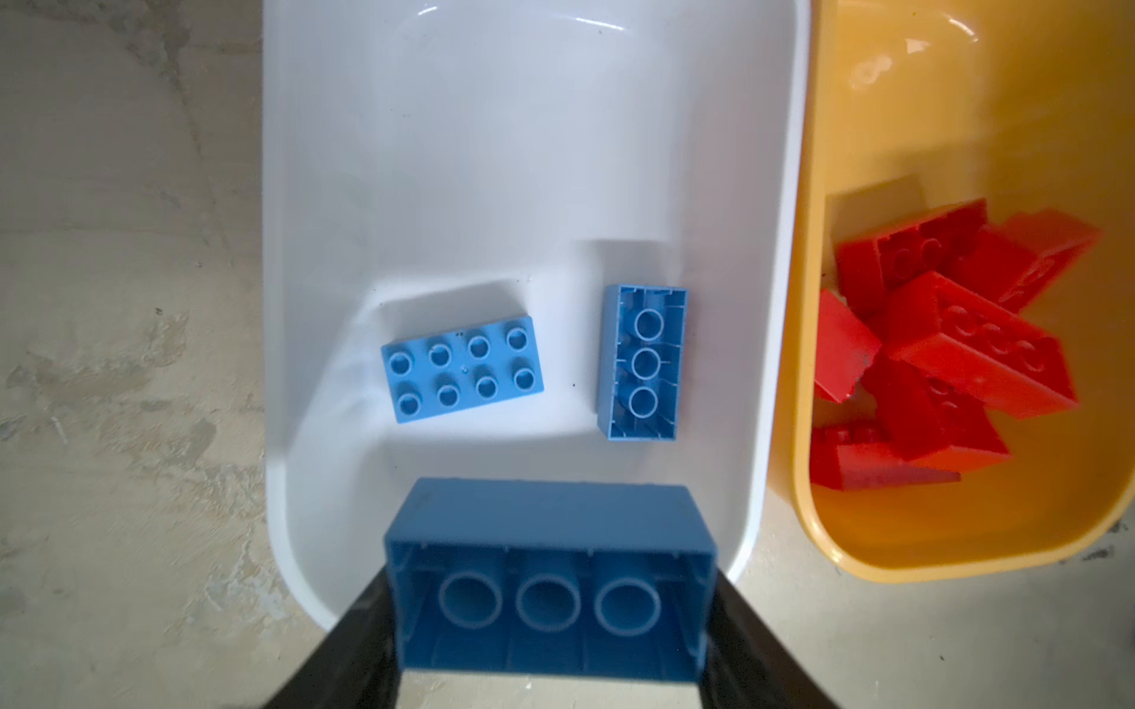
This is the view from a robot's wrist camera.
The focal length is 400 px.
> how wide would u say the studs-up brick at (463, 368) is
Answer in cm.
My estimate is 3.2 cm.
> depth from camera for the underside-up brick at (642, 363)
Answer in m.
The camera is 0.177 m from the underside-up brick at (642, 363).
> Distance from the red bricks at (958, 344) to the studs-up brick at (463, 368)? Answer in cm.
Straight line: 19.3 cm.
